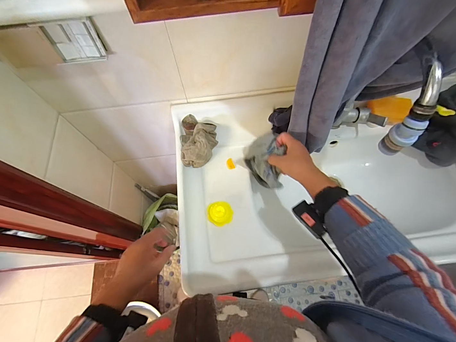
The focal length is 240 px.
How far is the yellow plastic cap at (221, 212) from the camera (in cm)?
59.3
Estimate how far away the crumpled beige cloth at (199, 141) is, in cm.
64.2
